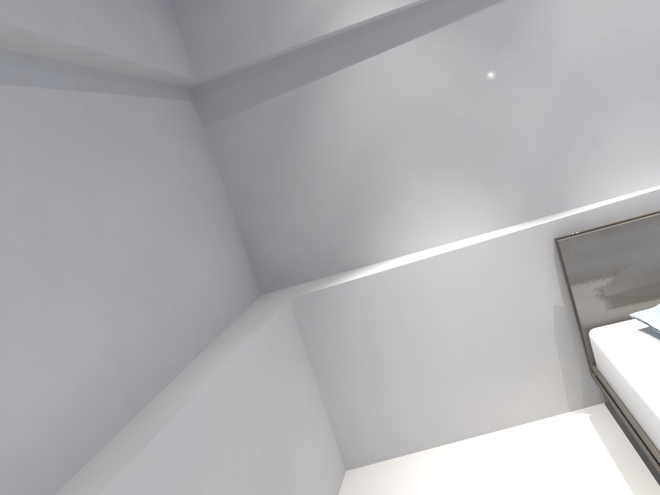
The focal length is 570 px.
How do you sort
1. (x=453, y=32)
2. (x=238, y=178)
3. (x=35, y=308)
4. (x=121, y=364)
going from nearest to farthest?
(x=35, y=308)
(x=121, y=364)
(x=453, y=32)
(x=238, y=178)

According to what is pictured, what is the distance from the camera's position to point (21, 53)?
64.6 inches

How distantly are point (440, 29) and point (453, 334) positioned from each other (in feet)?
4.59

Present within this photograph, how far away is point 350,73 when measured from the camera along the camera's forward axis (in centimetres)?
270

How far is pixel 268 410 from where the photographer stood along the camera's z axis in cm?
215

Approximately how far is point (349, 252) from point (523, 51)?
4.02 ft

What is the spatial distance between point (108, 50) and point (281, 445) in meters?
1.55

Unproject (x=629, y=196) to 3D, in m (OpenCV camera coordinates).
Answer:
(1.34, -0.23, 2.55)

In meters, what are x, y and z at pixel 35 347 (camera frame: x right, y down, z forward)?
(-0.71, 0.24, 1.38)

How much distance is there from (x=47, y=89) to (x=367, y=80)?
57.2 inches

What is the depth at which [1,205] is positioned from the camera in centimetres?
141

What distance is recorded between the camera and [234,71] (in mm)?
2776

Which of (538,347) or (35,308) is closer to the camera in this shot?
(35,308)

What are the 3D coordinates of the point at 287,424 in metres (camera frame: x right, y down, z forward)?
(-0.17, 0.71, 2.28)

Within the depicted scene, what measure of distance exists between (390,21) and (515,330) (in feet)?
5.03

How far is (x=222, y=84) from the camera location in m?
2.81

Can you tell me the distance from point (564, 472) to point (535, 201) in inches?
46.6

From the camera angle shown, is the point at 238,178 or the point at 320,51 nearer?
the point at 320,51

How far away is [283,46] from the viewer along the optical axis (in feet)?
8.63

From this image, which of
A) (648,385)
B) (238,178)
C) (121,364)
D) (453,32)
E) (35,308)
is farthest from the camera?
(238,178)

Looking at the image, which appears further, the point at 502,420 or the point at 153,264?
the point at 502,420

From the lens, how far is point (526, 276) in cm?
260

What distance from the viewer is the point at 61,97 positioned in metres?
1.77
